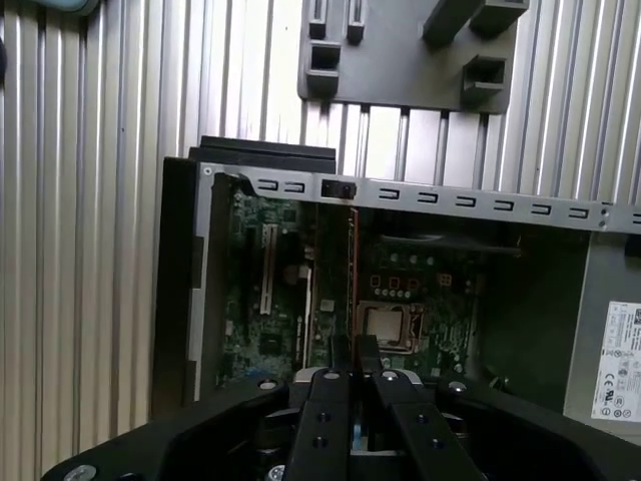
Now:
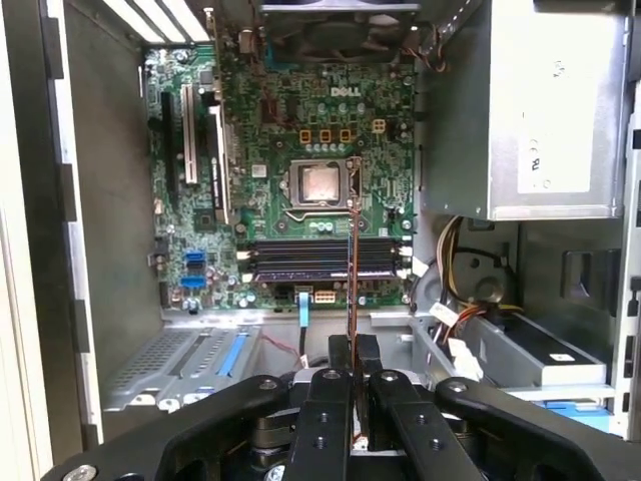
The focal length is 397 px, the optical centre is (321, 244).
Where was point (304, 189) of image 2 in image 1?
[368, 328]
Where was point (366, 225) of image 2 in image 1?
[420, 364]
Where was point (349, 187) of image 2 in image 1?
[409, 330]
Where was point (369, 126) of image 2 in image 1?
[434, 276]
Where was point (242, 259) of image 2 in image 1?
hidden
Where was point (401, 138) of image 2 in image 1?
[463, 290]
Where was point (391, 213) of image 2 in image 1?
[445, 356]
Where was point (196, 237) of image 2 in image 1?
[260, 359]
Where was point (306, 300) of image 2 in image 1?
hidden
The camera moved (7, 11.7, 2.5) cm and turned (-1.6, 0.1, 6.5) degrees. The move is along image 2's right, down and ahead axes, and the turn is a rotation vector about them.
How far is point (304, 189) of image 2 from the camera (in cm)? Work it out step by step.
Same point in image 1: (368, 328)
Lens distortion: small
Without the rotation = (368, 328) rotated by (1.6, -0.1, -6.5) degrees = (376, 311)
Shift in y = 311 − 189 = 122 px
Pixels from centre = 311 − 244 = 67 px
Depth = (focal length × move down − pixels from centre × move ahead) ÷ shift = (397 × 11.7 − 67 × 2.5) ÷ 122 = (4644.9 − 167.5) ÷ 122 = 4477.4 ÷ 122 = 36.7 cm
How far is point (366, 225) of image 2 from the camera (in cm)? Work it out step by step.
Same point in image 1: (420, 364)
Lens distortion: small
Without the rotation = (420, 364) rotated by (1.6, -0.1, -6.5) degrees = (431, 340)
Shift in y = 340 − 225 = 115 px
Pixels from centre = 340 − 244 = 96 px
Depth = (focal length × move down − pixels from centre × move ahead) ÷ shift = (397 × 11.7 − 96 × 2.5) ÷ 115 = (4644.9 − 240) ÷ 115 = 4404.9 ÷ 115 = 38.3 cm
